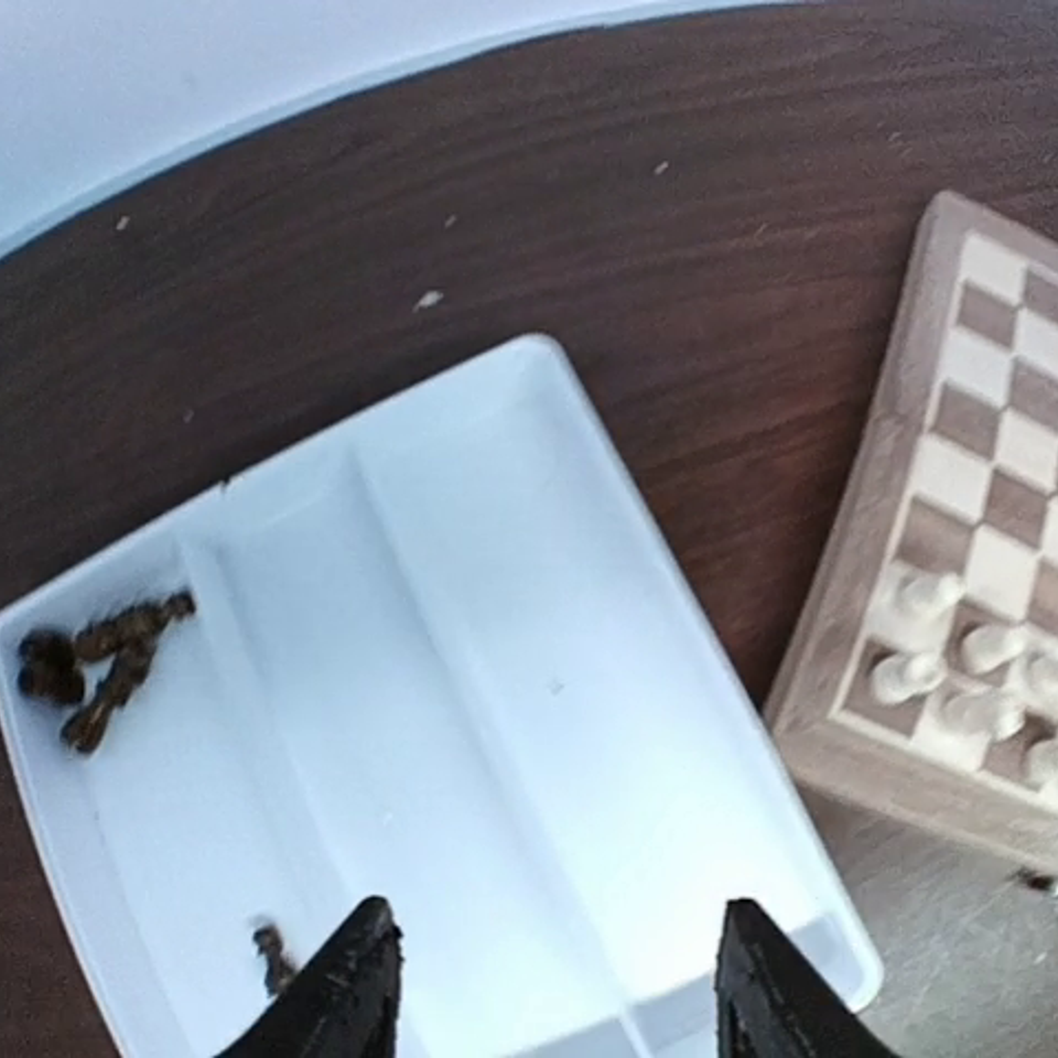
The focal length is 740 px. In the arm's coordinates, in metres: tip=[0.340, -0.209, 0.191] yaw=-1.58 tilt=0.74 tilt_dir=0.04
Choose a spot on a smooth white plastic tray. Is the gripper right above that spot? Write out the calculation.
Smooth white plastic tray: pixel (448, 693)
Going straight down, the gripper lands at: (582, 842)
Gap right in the image ~ -0.052 m
Gap up in the image ~ 0.056 m
Image right, in the arm's axes = (cos(yaw), sin(yaw)) = (cos(-1.58), sin(-1.58)) = (-0.009, -1.000)
Image up, in the arm's axes = (-sin(yaw), cos(yaw)) = (1.000, -0.009)
Move = gap right * image right + gap up * image up = -0.052 * (-0.009, -1.000) + 0.056 * (1.000, -0.009) = (0.056, 0.051) m
Target = tip + move = (0.340, -0.209) + (0.056, 0.051) = (0.396, -0.158) m
Distance to move = sqrt(0.056**2 + 0.051**2) = 0.076 m
Lined up (within 0.02 m)? 0.076 >= 0.02, so no
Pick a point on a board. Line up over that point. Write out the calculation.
Board: pixel (1015, 441)
Going straight down, the gripper lands at: (582, 842)
Gap right in the image ~ 0.182 m
Gap up in the image ~ 0.149 m
Image right, in the arm's axes = (cos(yaw), sin(yaw)) = (cos(-1.58), sin(-1.58)) = (-0.009, -1.000)
Image up, in the arm's axes = (-sin(yaw), cos(yaw)) = (1.000, -0.009)
Move = gap right * image right + gap up * image up = 0.182 * (-0.009, -1.000) + 0.149 * (1.000, -0.009) = (0.147, -0.183) m
Target = tip + move = (0.340, -0.209) + (0.147, -0.183) = (0.487, -0.392) m
Distance to move = sqrt(0.147**2 + (-0.183)**2) = 0.235 m
Lined up before moving (within 0.02 m)? 0.235 >= 0.02, so no
